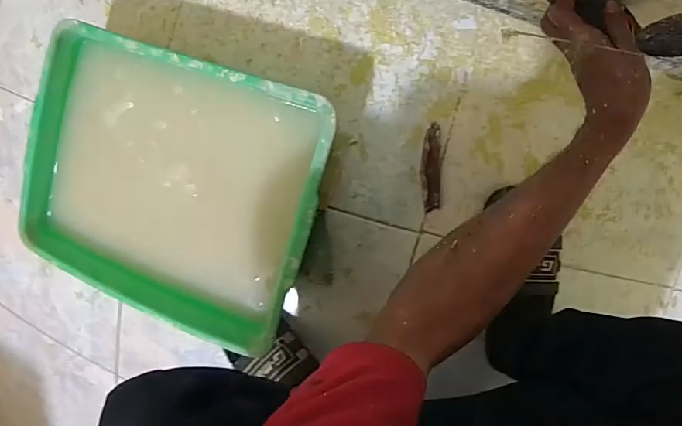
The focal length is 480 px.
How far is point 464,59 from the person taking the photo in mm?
551

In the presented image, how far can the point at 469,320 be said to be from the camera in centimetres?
34.5

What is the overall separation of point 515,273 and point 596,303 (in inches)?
14.07

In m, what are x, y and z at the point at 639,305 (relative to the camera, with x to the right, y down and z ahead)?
(0.425, 0.154, 0.589)

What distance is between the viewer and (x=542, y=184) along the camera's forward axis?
35.0cm

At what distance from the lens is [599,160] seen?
335mm

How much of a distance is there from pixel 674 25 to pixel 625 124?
16.9 cm

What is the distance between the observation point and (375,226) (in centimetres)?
60.5

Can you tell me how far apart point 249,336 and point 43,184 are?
0.342 meters

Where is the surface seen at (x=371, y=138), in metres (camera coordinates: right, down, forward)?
(0.037, -0.092, 0.586)

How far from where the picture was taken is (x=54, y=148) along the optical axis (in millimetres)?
554

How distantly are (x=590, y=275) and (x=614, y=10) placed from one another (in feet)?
1.271

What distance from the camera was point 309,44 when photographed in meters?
0.569

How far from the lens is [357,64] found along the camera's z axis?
0.569 metres

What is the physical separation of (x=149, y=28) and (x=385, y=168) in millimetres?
381

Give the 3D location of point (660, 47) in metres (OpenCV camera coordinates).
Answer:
(0.153, -0.074, 0.180)

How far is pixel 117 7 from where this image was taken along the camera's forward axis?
59.0cm
